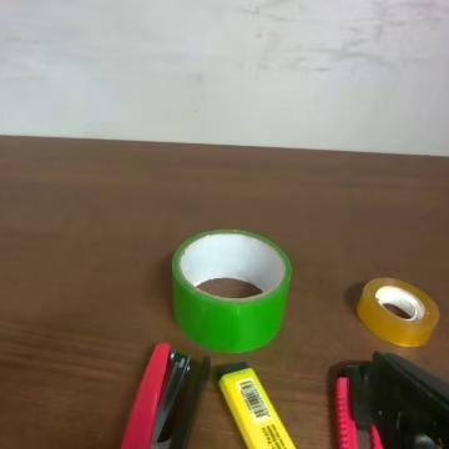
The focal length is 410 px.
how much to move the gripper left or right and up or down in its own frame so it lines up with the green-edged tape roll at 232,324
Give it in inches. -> right by 1.5 / down by 4.3
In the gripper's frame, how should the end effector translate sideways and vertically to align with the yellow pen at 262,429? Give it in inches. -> right by 1.9 / down by 5.2
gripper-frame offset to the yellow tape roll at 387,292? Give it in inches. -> right by 6.6 / down by 4.5 / forward by 7.9
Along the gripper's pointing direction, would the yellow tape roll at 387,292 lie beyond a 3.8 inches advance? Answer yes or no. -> Yes.
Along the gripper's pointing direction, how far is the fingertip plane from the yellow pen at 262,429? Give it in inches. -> 3.5
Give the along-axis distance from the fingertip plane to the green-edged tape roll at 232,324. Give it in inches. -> 6.0
